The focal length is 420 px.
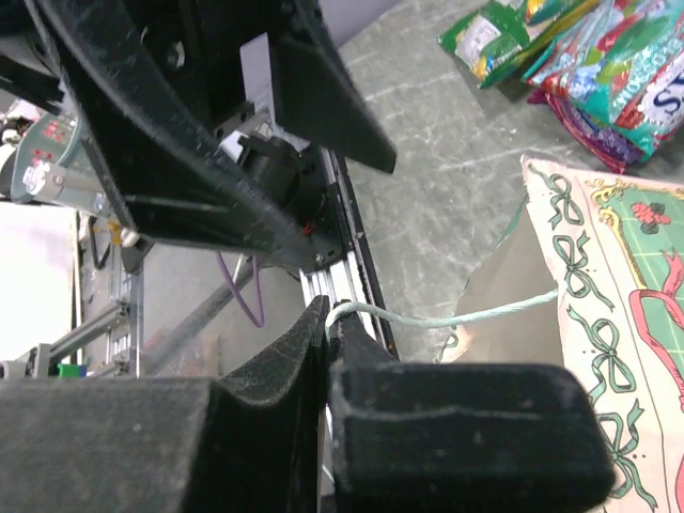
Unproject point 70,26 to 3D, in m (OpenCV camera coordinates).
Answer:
(-0.081, -0.065, 0.120)

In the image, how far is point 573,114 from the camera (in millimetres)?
410

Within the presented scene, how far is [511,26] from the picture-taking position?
1.492ft

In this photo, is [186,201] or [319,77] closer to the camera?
[186,201]

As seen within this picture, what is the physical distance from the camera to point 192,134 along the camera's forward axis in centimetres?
14.9

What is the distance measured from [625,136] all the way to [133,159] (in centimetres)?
38.6

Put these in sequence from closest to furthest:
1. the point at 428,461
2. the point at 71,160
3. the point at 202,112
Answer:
the point at 428,461 → the point at 202,112 → the point at 71,160

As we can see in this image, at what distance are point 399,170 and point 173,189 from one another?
15.85 inches

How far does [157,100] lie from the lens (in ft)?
0.462

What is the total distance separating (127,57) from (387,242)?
409mm

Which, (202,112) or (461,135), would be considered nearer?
(202,112)

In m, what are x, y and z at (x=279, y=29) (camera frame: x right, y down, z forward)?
(-0.034, -0.109, 0.202)

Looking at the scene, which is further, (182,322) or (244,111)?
(182,322)

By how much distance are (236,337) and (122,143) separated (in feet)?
1.659

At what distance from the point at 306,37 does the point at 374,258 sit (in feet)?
1.143

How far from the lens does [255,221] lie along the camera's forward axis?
16.7 cm

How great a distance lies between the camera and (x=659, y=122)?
339 mm

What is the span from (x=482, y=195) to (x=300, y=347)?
40.9 centimetres

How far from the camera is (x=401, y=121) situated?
56.4cm

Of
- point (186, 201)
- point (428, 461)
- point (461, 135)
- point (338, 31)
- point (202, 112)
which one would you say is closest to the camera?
point (428, 461)

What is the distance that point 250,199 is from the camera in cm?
16.0

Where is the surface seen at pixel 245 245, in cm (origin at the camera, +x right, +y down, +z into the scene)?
(-4.5, -0.4, 17.9)

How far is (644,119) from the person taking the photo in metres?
0.344
